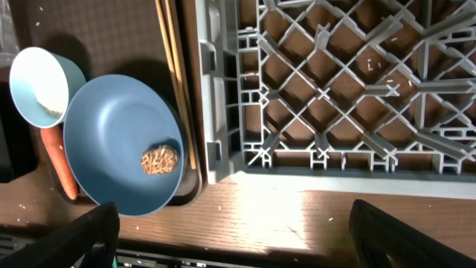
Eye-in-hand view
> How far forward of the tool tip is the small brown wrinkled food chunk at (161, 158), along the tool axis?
22.6 cm
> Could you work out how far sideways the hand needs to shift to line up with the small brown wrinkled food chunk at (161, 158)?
left by 10.8 cm
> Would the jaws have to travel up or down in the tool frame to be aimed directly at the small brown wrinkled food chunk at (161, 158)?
down
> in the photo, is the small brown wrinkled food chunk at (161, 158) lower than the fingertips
no
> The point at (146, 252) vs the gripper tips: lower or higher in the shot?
lower
